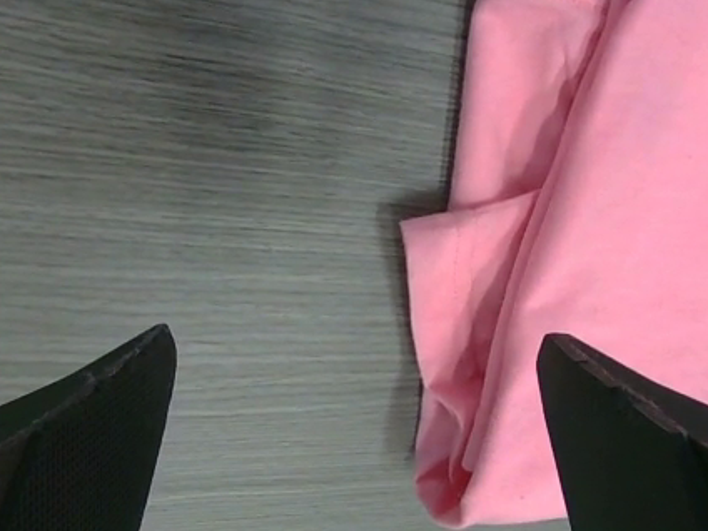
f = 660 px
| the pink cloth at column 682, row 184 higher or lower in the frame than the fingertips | Higher. |
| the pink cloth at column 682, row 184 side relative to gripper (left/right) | Right. |
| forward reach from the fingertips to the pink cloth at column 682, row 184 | 7.4 cm. |
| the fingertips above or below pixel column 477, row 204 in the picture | Below. |
